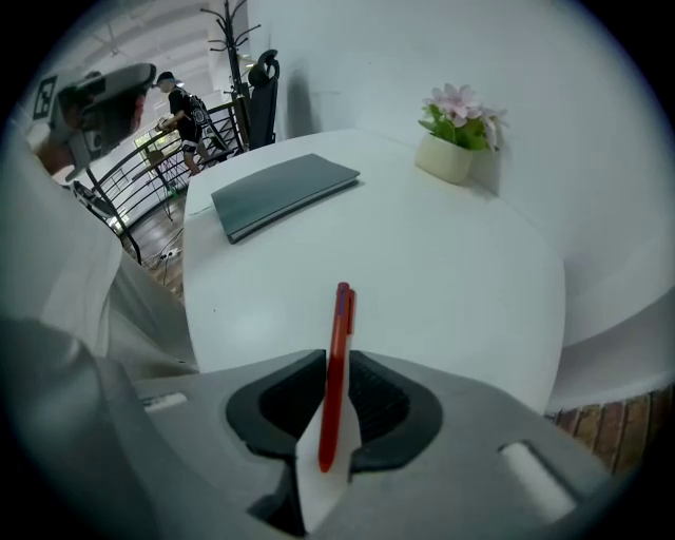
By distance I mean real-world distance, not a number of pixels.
Pixel x=368, y=312 lies at a distance from pixel x=480, y=236 of about 22 centimetres.
Looking at pixel x=394, y=286 and the notebook located at x=280, y=192, what sits nearer the lens is pixel x=394, y=286.
Looking at the red pen located at x=335, y=369 and pixel x=368, y=312, the one further back is pixel x=368, y=312.
From the lens, the white desk located at x=422, y=264 is about 16 centimetres away.
